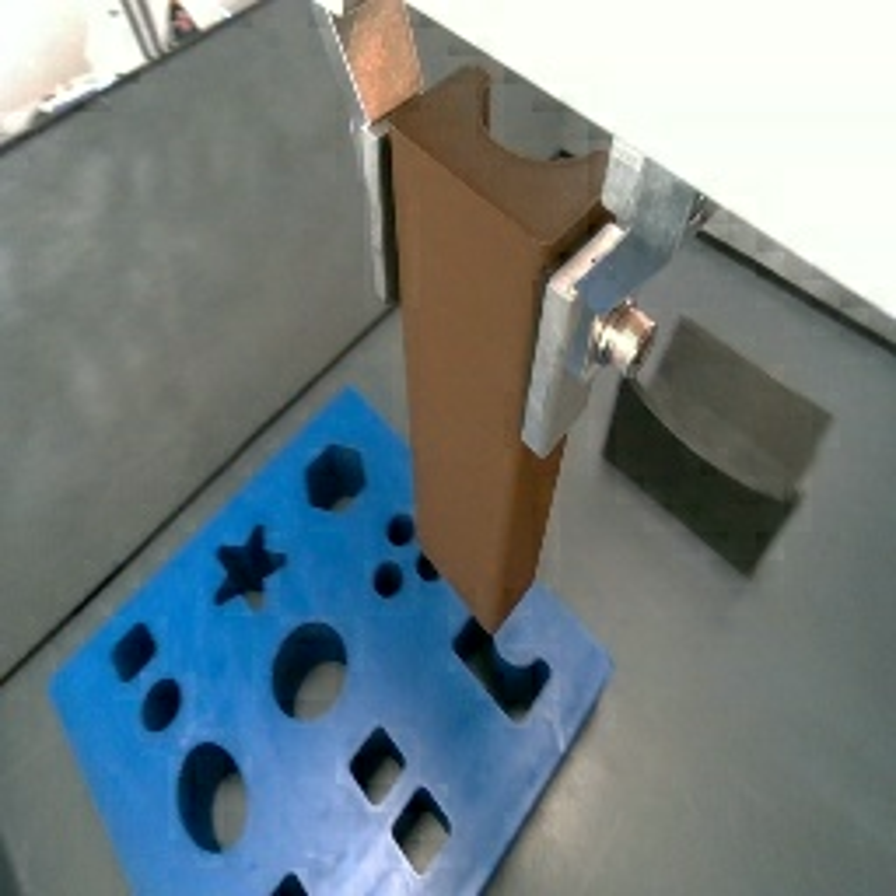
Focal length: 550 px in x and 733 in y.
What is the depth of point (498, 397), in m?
0.146
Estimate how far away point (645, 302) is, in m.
0.496
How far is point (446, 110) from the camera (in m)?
0.134
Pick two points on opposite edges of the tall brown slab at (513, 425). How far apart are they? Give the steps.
Real size ≈ 13.7 cm
Edges: (497, 150), (523, 593)
Apparent size = sqrt((523 - 497)^2 + (593 - 150)^2) = 444 px
